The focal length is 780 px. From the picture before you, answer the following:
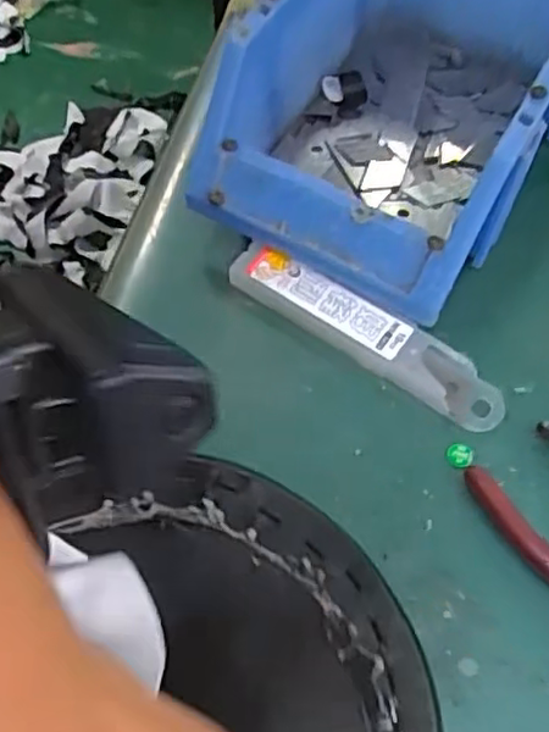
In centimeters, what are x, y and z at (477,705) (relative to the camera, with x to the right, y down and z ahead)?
(7.1, 12.0, 26.4)

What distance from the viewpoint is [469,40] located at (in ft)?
1.370

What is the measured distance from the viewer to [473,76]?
41.0 cm

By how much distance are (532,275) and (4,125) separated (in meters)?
1.227

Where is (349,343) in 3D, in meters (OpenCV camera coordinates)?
(0.031, -0.008, 0.328)

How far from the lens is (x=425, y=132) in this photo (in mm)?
389

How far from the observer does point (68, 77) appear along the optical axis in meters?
1.434

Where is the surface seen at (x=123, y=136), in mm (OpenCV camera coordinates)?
(-246, -368, 1310)

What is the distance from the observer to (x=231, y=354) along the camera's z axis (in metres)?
0.342

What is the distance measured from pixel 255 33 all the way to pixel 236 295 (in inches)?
4.09

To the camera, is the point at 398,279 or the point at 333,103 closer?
the point at 398,279

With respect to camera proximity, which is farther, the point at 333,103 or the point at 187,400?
the point at 333,103

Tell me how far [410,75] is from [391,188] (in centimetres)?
7.6

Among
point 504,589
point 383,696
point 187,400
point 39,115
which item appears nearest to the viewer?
point 187,400

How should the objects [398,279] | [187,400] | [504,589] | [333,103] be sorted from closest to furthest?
[187,400] → [504,589] → [398,279] → [333,103]

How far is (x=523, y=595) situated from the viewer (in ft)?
0.934

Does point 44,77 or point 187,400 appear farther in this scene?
point 44,77

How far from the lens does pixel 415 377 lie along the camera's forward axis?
0.323m

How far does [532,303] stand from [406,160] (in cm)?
9.2

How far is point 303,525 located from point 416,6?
11.42 inches

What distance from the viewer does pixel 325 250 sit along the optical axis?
32.6 centimetres

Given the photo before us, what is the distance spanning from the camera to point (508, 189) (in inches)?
11.78
